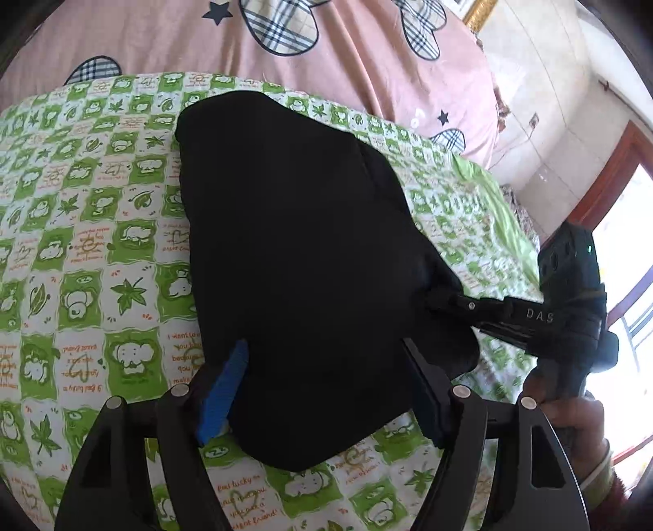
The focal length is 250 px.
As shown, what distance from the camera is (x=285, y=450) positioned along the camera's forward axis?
104 mm

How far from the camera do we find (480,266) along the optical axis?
0.331m

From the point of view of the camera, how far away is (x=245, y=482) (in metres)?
0.100

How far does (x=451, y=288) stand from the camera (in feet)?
0.629

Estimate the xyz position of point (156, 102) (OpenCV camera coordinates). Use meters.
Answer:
(-0.230, -0.240, 0.232)

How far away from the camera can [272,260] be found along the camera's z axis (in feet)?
0.481

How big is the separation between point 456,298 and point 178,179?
0.272m

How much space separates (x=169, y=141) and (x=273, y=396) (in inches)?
11.00

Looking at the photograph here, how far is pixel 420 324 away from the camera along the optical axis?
0.176 meters

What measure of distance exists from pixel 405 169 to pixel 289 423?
1.339 feet

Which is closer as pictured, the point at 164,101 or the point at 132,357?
the point at 132,357

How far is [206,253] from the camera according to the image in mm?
144

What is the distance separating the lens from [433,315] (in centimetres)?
18.7

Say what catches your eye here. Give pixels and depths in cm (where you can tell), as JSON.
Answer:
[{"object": "black garment", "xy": [302, 253], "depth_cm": 15.5}, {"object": "green-and-white patterned sheet", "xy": [82, 253]}]

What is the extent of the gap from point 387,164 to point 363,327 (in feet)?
0.605

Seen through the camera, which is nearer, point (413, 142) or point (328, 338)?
point (328, 338)

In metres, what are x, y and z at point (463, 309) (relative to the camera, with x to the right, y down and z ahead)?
(0.111, 0.027, 0.174)

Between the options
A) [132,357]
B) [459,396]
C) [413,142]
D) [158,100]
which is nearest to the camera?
[459,396]
